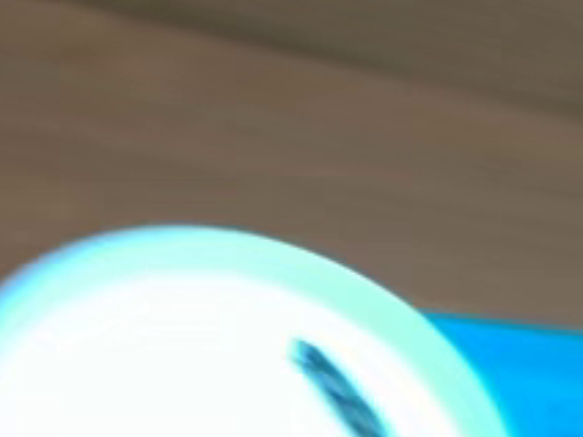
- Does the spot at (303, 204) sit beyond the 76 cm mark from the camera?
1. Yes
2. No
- 2
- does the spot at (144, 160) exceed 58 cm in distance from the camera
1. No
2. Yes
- 1
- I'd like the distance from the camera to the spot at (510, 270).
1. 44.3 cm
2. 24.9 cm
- 1
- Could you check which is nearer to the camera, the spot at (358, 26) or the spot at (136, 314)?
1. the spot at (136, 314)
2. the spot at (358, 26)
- 1
